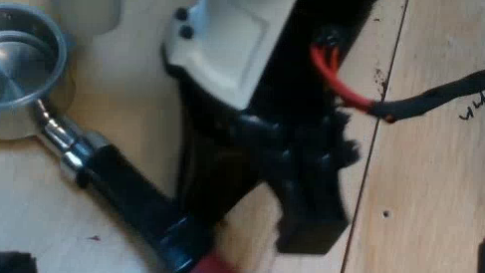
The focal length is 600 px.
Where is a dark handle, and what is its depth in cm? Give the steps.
Location: (181, 240)
Edge pixels: (93, 154), (198, 259)
Size in pixels = √((198 - 93)² + (259 - 154)²) = 148 px
True size ≈ 7.1 cm
Depth = focal length × true size / size in pixels = 600 × 7.1 / 148 = 28.8 cm
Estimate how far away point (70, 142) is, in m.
0.291
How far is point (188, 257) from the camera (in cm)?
26.8
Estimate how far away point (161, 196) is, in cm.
28.2
